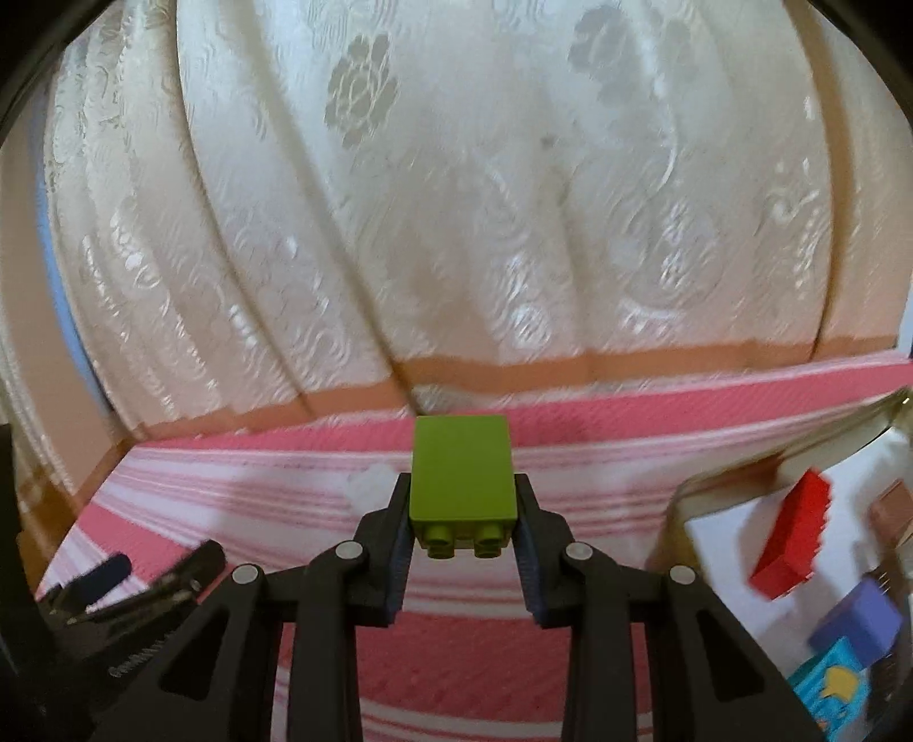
The real width of the green studded block is roughly 31mm.
The camera's distance to the green studded block comes out to 100mm.
